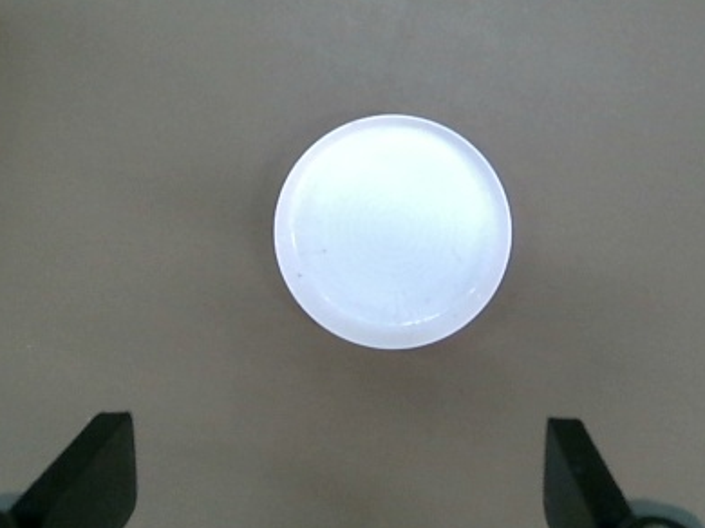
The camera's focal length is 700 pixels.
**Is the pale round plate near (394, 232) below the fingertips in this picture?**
No.

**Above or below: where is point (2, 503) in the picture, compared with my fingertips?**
Below.

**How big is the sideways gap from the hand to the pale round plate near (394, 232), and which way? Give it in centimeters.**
Right by 1.6 centimetres.

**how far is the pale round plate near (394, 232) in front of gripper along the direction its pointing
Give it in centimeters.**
About 39.7 centimetres.

